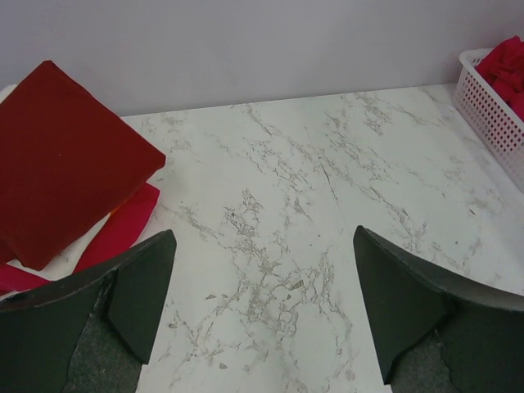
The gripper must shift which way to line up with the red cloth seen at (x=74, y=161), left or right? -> Left
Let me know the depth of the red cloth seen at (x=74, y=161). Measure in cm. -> 38.7cm
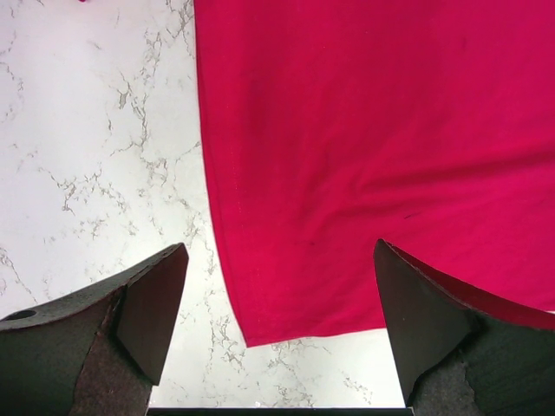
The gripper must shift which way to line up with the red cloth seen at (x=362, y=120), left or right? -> Right
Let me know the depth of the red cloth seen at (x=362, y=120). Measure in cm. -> 24.5cm
